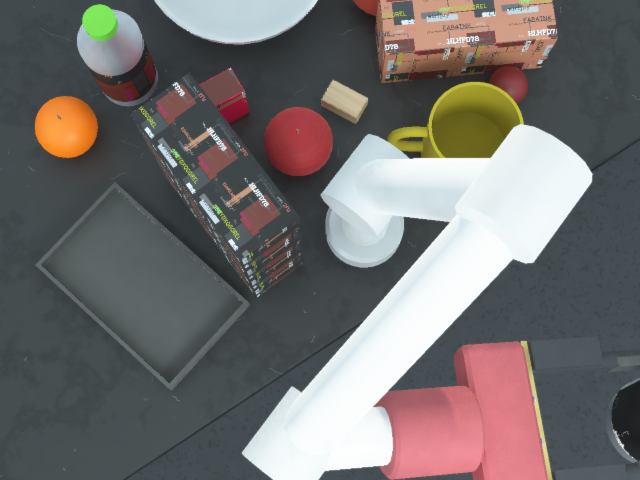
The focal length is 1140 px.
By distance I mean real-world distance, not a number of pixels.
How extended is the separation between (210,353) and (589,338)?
1.243 feet

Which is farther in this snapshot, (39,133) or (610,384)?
(610,384)

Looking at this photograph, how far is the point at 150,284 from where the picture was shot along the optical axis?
1142 millimetres

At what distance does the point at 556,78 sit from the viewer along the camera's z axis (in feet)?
3.883

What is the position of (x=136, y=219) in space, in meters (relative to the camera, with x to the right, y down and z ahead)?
(-0.185, -0.021, 1.154)

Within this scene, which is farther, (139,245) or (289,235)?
(139,245)

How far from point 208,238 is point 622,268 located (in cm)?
92.3

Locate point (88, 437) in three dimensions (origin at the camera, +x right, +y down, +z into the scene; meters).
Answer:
(-0.226, 0.193, 1.117)

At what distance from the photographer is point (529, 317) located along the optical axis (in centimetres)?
183.7

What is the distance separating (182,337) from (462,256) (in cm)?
47.2

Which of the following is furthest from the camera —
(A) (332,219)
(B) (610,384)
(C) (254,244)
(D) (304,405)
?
(B) (610,384)

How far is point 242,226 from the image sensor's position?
36.59 inches

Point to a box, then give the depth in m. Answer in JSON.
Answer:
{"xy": [461, 37], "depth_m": 1.100}

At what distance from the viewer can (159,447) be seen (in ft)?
3.657

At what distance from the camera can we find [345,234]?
1.116 metres

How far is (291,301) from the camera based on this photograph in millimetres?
1141

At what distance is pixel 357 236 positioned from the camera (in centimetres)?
107.6

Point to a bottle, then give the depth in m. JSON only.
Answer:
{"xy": [117, 55], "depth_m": 1.059}

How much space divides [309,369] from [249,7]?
0.774m
